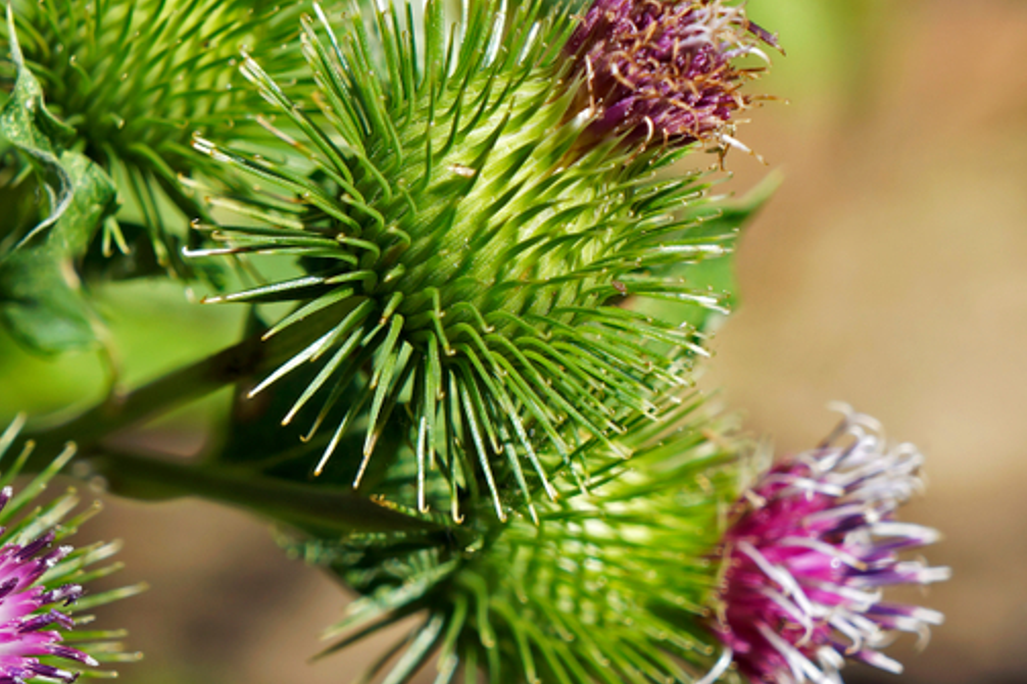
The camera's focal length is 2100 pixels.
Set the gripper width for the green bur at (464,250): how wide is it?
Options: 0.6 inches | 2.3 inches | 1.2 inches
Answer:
1.2 inches
